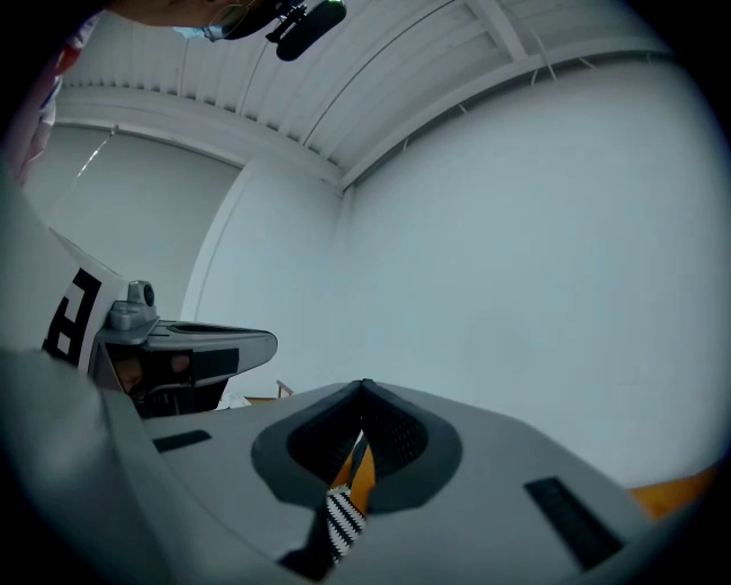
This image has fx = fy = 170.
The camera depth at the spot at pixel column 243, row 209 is 107.8 cm.
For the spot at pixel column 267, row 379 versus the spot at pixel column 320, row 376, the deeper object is the spot at pixel column 320, row 376.
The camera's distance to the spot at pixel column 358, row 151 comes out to 143.0 cm.
